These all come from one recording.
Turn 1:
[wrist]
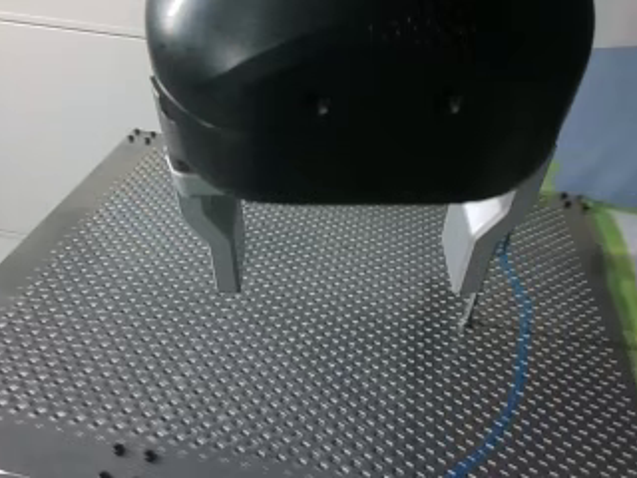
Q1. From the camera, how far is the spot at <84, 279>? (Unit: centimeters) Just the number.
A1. 74.6

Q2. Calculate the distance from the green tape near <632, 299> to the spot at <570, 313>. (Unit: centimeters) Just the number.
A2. 10.8

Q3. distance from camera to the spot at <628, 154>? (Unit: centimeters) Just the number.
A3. 124.4

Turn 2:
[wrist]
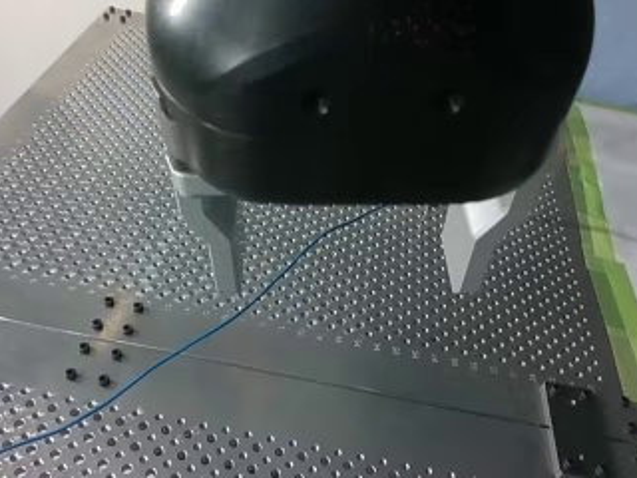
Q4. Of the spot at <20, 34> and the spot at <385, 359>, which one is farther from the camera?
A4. spot at <20, 34>

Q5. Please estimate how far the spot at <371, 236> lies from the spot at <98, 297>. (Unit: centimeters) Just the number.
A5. 32.6

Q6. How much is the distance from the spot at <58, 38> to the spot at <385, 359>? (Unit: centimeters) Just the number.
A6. 149.1

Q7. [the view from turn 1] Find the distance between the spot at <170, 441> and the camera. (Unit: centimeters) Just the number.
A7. 56.5

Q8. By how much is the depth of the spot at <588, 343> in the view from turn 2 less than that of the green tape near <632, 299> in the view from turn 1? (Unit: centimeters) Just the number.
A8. 17.2

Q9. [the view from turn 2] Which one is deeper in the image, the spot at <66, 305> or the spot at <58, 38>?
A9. spot at <58, 38>

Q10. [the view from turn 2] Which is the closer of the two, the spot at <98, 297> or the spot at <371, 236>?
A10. spot at <98, 297>

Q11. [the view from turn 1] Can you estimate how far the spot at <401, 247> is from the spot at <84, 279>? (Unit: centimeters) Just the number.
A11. 43.6

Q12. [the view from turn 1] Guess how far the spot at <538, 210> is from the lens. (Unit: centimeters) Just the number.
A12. 102.5

